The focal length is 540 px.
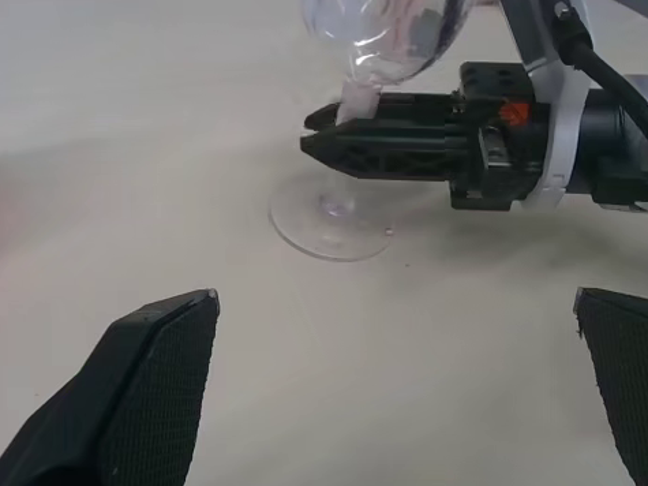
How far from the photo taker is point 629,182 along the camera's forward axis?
21.6 centimetres

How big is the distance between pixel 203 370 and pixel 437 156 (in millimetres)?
167

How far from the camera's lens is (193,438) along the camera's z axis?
8.8 centimetres

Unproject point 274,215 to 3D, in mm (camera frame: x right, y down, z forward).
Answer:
(-26, -15, 289)

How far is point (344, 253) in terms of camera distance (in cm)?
27.5

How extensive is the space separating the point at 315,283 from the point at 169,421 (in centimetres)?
18.5

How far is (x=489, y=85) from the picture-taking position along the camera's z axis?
0.233m

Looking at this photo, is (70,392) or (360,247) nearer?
(70,392)

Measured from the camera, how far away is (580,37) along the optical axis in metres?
0.183

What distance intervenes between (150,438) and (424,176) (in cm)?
19.5

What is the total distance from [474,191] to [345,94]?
7.1cm

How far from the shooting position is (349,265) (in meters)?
0.272

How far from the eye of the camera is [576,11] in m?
0.184

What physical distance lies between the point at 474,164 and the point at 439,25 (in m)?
0.067

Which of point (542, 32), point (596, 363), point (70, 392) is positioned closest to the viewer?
point (70, 392)

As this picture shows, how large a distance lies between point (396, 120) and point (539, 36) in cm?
6.8

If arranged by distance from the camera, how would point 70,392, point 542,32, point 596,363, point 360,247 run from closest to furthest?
1. point 70,392
2. point 596,363
3. point 542,32
4. point 360,247

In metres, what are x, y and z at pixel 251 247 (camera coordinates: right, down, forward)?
(-0.036, 0.003, 0.272)

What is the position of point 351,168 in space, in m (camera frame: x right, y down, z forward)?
(0.013, -0.034, 0.249)

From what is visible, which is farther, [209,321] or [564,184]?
[564,184]

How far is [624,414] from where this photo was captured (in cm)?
8.3

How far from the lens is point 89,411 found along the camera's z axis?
6.2 cm

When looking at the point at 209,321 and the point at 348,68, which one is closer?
the point at 209,321
